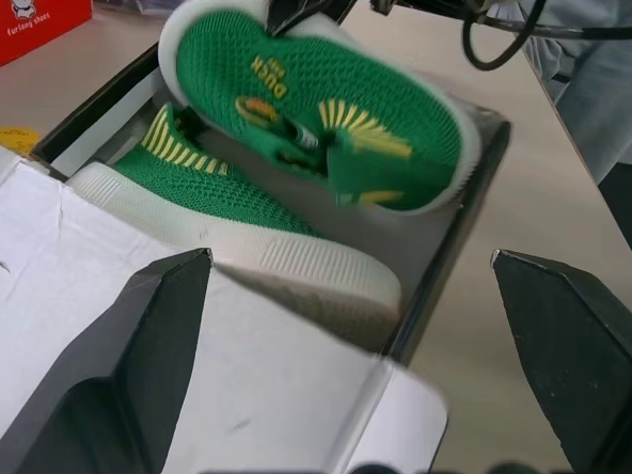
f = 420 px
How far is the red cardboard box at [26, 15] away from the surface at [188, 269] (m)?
0.407
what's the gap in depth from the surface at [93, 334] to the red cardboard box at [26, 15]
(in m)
0.298
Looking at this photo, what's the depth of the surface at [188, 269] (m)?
0.087
